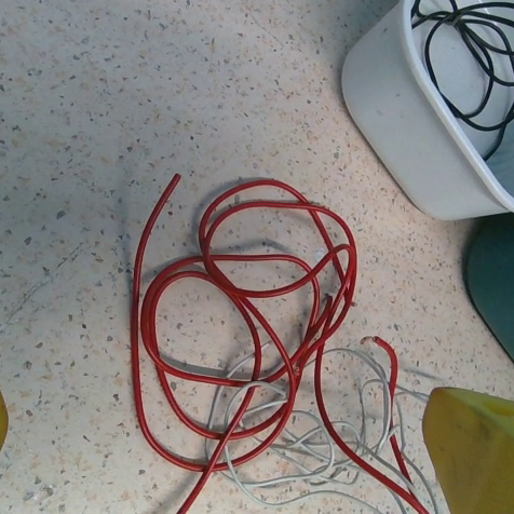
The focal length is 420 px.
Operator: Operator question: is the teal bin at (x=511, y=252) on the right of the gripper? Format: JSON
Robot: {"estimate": true}
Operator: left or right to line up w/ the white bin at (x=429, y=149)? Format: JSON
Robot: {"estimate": "right"}
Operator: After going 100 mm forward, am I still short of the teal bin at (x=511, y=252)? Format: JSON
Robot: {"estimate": true}
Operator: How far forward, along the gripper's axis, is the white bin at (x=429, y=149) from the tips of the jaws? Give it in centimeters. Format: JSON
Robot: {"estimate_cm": 18.3}
